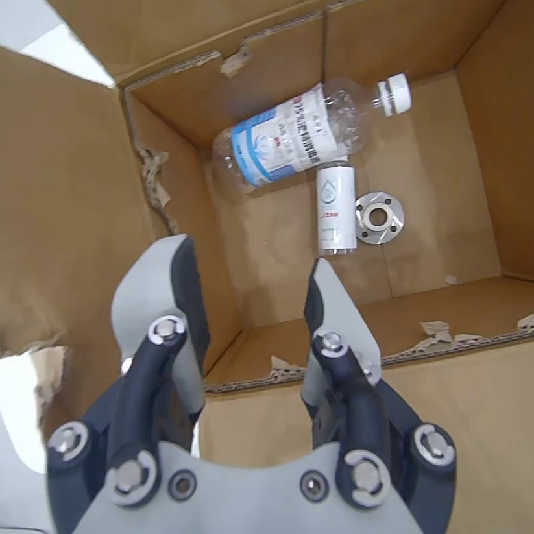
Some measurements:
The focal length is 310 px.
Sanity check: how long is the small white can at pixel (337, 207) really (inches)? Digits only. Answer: 3.4
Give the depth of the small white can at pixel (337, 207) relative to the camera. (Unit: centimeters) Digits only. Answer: 29.6
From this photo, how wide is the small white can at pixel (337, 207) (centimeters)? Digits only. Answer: 3.6
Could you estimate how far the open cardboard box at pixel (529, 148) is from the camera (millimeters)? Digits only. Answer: 231
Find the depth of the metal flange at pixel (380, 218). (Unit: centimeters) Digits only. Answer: 32.1
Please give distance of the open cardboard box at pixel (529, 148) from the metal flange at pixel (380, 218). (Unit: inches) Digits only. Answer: 5.2
